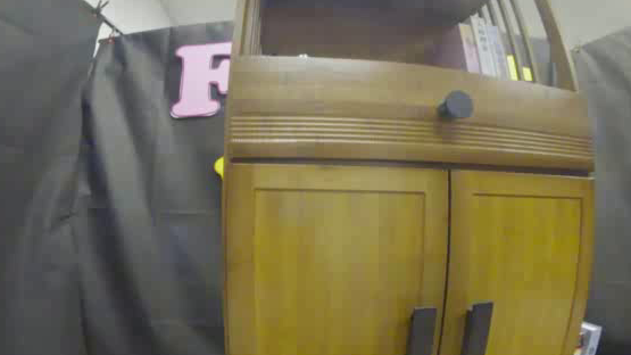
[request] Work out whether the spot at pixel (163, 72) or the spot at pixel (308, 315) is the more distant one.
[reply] spot at pixel (163, 72)
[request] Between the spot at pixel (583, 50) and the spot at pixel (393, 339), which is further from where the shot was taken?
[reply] spot at pixel (583, 50)
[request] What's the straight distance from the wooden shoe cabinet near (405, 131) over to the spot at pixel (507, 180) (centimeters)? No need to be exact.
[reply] 15
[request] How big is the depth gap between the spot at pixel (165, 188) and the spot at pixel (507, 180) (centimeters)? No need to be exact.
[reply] 65
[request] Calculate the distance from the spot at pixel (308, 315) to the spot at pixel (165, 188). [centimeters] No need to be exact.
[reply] 83
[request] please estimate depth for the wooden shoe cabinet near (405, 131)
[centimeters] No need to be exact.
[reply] 42
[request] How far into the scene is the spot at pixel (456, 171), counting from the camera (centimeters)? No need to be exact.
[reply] 41
